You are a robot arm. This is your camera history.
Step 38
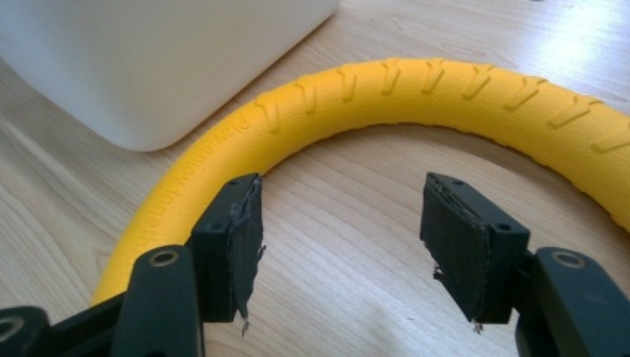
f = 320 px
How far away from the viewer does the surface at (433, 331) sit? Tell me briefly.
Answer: Depth: 5.9 inches.
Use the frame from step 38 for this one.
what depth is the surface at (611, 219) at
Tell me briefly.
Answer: Roughly 6.9 inches from the viewpoint.
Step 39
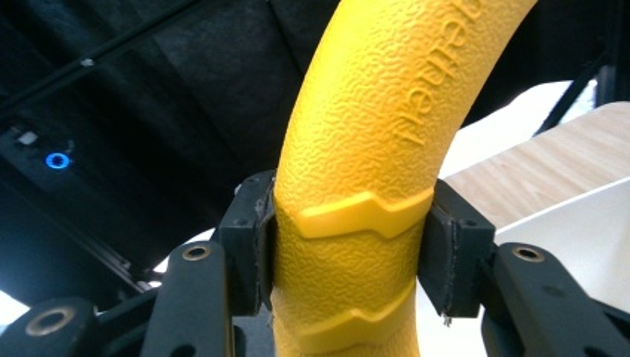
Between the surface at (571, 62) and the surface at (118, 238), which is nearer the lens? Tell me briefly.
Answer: The nearer one is the surface at (571, 62).
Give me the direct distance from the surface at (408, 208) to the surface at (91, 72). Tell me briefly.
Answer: Close to 45.0 inches.
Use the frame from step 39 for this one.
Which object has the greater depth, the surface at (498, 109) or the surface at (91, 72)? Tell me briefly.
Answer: The surface at (498, 109), I'd say.
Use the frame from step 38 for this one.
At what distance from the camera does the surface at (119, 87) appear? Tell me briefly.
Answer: Around 6.8 inches.
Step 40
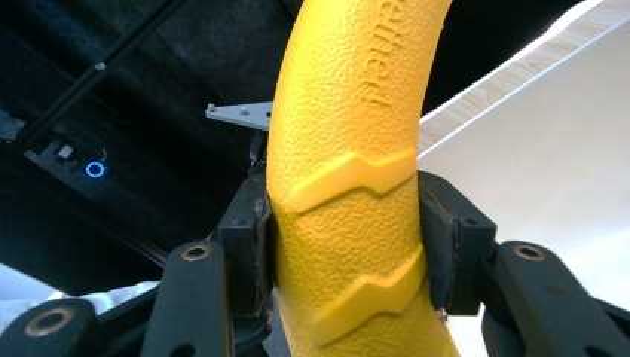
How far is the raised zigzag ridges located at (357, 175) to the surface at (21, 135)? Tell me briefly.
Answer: Approximately 53.1 inches.
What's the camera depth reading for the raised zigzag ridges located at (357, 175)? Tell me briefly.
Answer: 2.8 inches, roughly.
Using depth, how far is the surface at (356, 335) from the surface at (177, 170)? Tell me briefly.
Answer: I'd say 52.2 inches.
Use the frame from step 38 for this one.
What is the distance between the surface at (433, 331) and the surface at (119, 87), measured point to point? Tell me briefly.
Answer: About 7.9 inches.
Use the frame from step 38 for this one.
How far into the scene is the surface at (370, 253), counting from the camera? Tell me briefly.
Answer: It's 6.8 inches away.
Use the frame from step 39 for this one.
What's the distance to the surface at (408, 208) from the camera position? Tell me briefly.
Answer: Depth: 2.9 inches.
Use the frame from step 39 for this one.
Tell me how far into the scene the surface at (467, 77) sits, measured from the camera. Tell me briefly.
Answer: Roughly 2.7 inches.
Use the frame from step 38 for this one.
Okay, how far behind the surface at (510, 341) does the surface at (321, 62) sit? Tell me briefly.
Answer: It's 4.9 inches deeper.
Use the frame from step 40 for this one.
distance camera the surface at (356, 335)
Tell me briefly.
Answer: The surface at (356, 335) sits about 3.0 inches away.
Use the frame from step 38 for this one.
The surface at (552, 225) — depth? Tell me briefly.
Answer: Approximately 6.9 inches.
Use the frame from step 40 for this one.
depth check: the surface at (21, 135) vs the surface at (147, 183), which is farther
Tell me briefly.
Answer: I think the surface at (147, 183).
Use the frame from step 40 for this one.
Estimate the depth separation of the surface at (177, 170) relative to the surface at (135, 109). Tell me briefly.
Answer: Roughly 7.0 inches farther from the camera.
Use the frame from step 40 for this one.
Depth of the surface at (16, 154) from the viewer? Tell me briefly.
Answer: About 42.0 inches.
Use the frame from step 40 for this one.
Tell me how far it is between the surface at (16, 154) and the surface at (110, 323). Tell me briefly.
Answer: That's roughly 54.5 inches.
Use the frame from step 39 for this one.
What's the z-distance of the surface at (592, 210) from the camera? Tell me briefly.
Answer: 9.9 inches or so.
